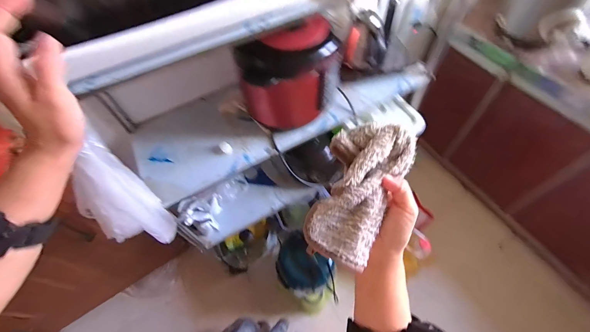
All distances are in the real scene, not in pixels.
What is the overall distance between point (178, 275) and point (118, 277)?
28.8cm

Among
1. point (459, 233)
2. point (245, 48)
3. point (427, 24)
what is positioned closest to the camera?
point (245, 48)

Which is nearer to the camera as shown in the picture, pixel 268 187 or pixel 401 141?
pixel 401 141

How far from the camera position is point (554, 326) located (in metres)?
1.241

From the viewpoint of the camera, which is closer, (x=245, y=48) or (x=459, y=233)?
(x=245, y=48)

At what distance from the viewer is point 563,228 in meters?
1.311

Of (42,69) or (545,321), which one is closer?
(42,69)

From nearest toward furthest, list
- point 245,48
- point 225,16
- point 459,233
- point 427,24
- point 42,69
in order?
1. point 42,69
2. point 225,16
3. point 245,48
4. point 427,24
5. point 459,233

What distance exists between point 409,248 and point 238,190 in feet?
2.478

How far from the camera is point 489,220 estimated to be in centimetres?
164.8

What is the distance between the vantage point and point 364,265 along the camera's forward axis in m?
0.275

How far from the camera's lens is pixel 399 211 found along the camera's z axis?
0.295 meters

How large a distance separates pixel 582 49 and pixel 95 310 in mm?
2400

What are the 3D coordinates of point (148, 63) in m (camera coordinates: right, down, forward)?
(-0.233, -0.162, 0.420)

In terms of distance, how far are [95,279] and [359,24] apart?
5.266 feet

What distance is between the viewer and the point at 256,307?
4.384 feet

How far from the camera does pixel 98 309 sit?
1294mm

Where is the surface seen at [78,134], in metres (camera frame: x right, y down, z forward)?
(-0.217, -0.032, 0.265)

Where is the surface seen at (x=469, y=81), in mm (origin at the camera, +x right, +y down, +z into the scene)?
(1315, -637, 1990)

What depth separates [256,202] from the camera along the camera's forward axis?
1.141 metres

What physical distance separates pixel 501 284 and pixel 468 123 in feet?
3.149

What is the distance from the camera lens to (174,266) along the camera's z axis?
143.4 cm

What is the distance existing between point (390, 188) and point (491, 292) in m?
1.764
